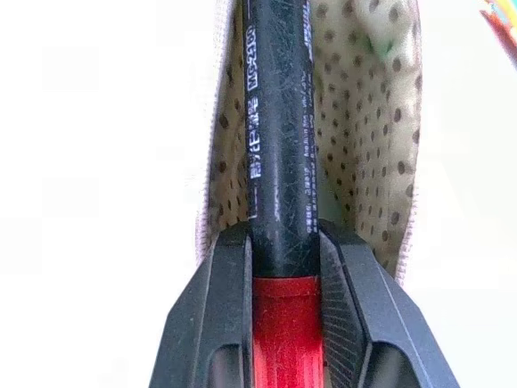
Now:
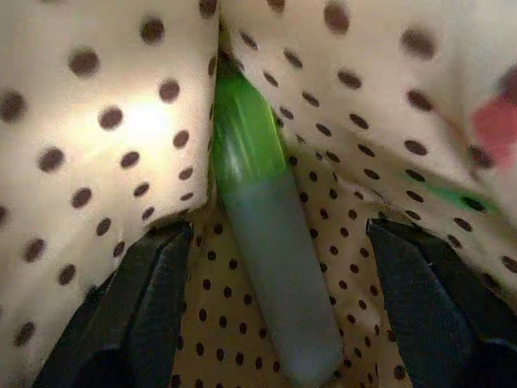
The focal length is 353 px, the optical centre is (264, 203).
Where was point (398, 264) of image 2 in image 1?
on the gripper
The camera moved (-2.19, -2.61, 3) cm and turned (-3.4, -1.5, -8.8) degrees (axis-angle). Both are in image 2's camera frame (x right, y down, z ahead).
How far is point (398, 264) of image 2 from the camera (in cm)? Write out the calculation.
Match in image 1: it moves with the camera, so can't triangulate
Estimated depth ≈ 8.4 cm
